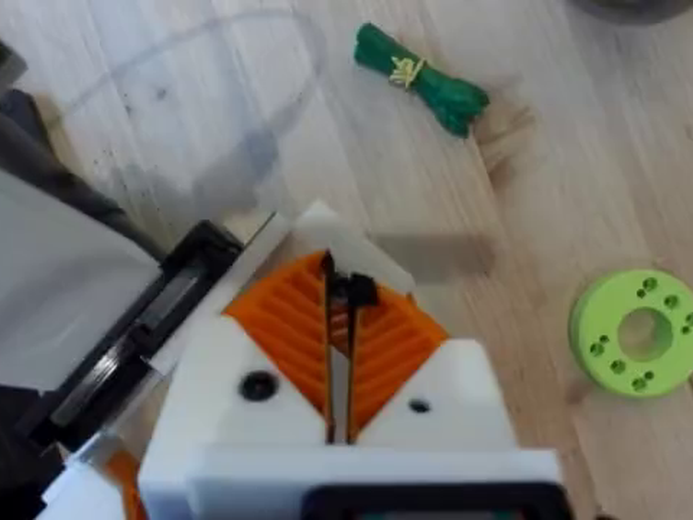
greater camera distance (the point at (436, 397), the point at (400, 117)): the point at (400, 117)
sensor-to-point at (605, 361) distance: 37 cm
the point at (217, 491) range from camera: 10 cm
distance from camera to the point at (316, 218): 21 cm
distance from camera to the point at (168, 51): 37 cm
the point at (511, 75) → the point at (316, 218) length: 24 cm
